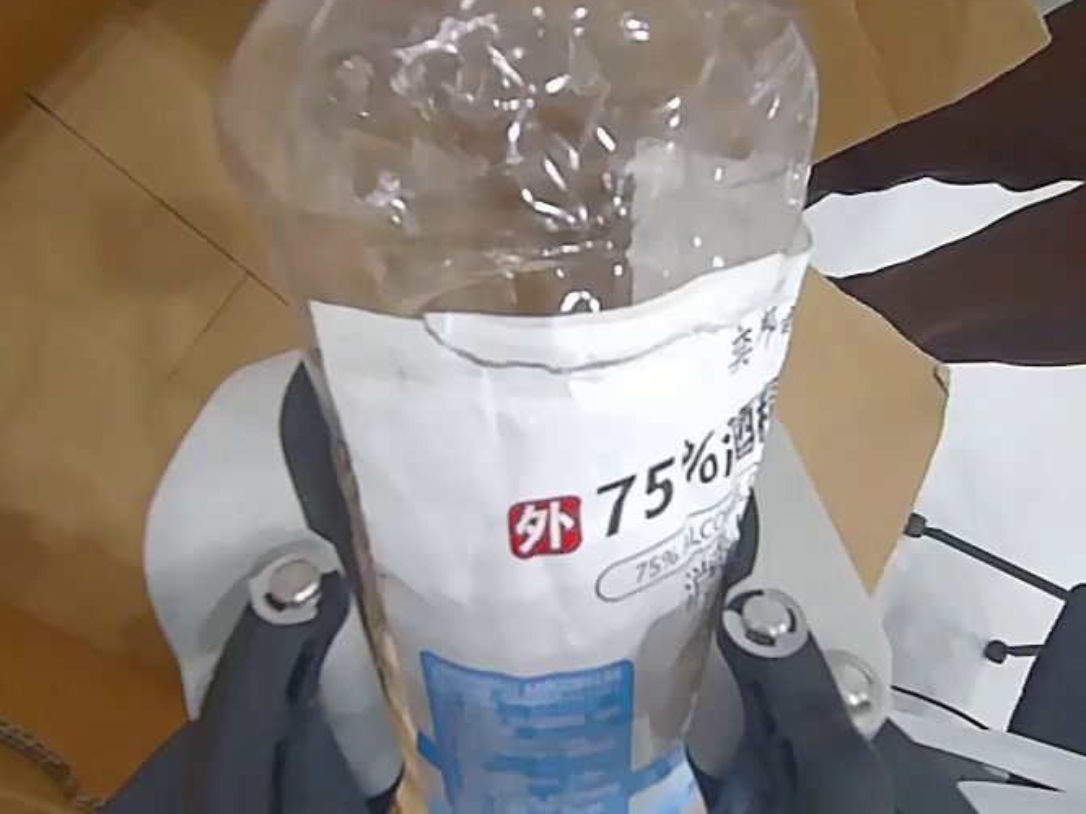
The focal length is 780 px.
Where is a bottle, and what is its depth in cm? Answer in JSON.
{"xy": [516, 121], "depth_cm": 6.4}
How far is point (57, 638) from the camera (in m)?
0.32
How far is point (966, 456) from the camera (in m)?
2.00
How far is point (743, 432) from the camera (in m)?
0.09
